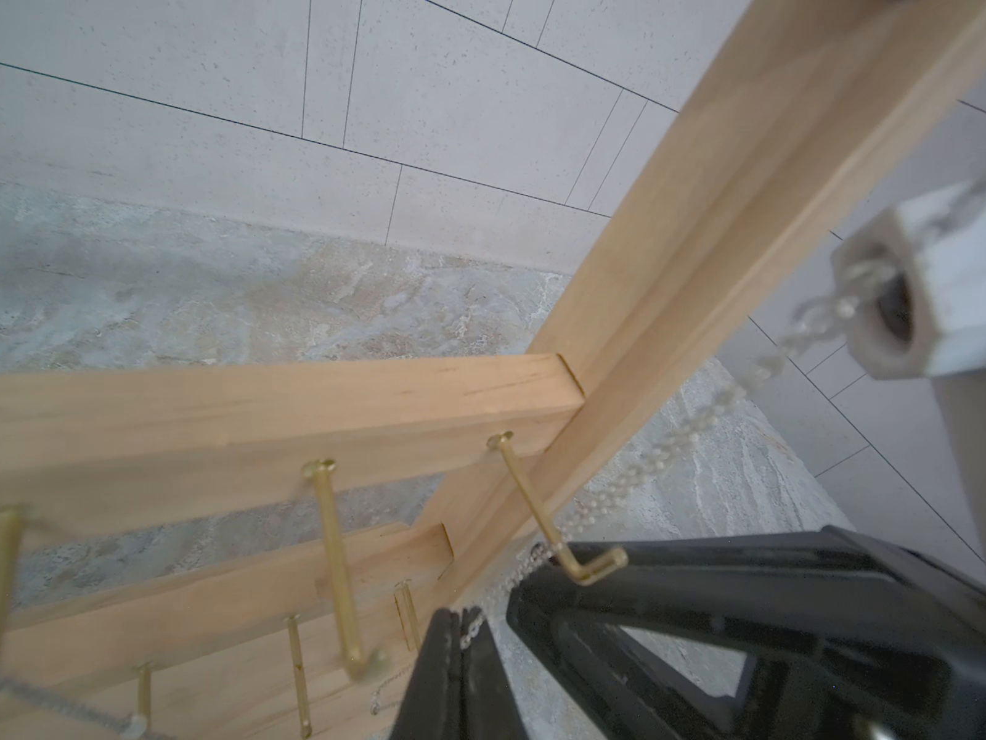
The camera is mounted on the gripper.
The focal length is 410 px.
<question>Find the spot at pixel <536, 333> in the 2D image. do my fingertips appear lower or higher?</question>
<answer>lower</answer>
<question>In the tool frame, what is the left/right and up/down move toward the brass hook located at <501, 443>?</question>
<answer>right by 8 mm, up by 38 mm</answer>
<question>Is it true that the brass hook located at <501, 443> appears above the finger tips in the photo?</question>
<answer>yes</answer>
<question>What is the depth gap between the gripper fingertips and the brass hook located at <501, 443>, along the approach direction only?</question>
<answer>12 mm</answer>
